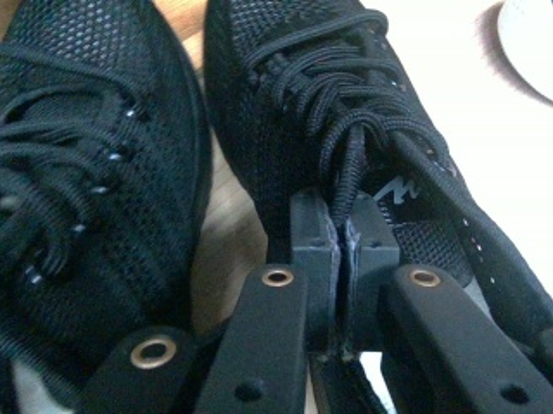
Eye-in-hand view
distance from camera to pixel (469, 92)?
Answer: It's 21.5 cm away.
Is the gap between the camera and pixel (384, 245) smaller than 3.7 cm?
Answer: no
How far do you reckon pixel (384, 245) is from pixel (28, 85)?
Answer: I get 13.4 cm.
